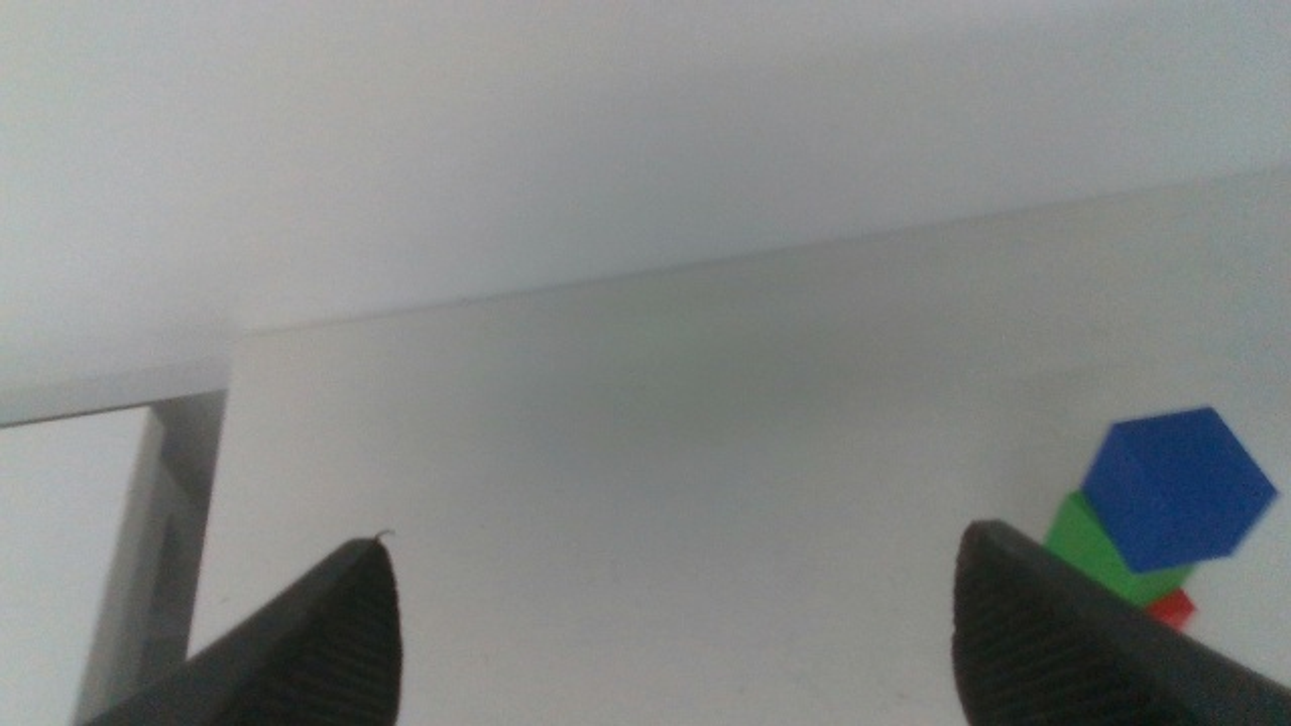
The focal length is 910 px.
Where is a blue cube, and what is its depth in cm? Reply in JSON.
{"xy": [1183, 485], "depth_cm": 39.4}
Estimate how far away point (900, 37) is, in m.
0.62
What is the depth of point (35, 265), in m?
0.61
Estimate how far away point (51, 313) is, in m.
0.64
